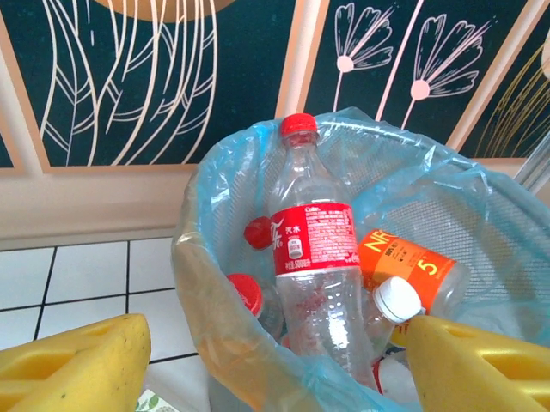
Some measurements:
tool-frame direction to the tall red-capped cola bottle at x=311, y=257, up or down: down
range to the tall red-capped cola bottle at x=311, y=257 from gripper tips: 13.9cm
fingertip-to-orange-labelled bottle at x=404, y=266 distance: 21.6cm
